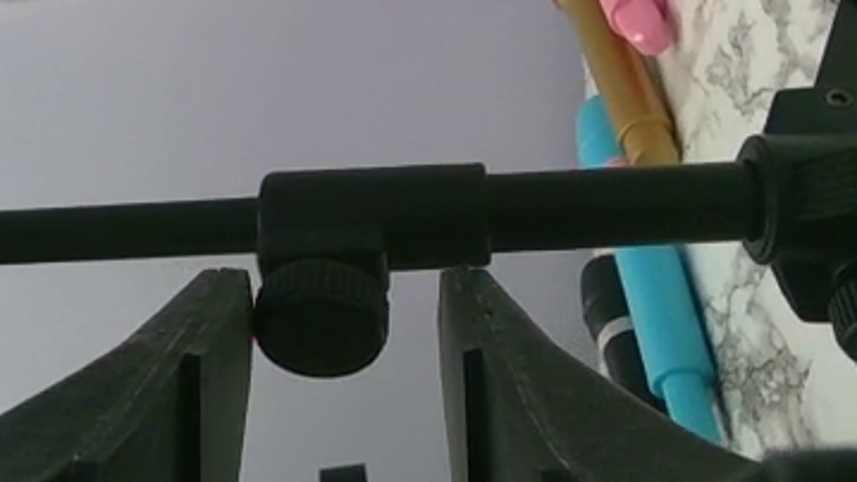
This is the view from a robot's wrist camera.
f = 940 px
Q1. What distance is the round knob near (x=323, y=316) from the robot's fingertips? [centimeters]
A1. Around 0.7 cm to the round knob near (x=323, y=316).

